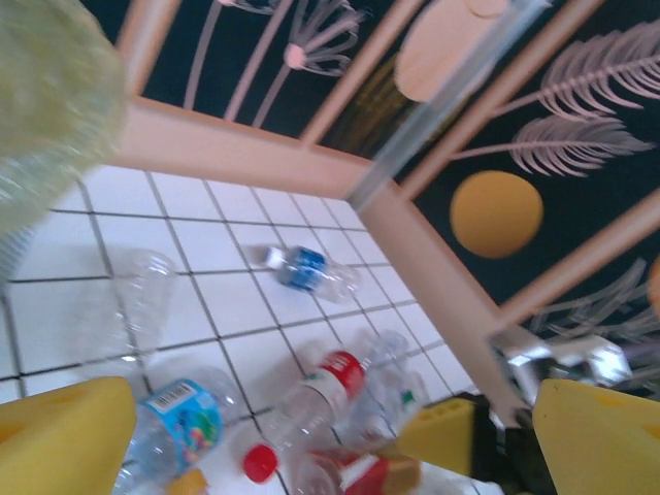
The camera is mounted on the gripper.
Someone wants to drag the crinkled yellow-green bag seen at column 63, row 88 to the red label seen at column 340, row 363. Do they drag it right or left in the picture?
right
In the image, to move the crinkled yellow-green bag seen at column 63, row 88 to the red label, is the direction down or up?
down
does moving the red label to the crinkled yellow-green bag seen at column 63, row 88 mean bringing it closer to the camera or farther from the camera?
closer
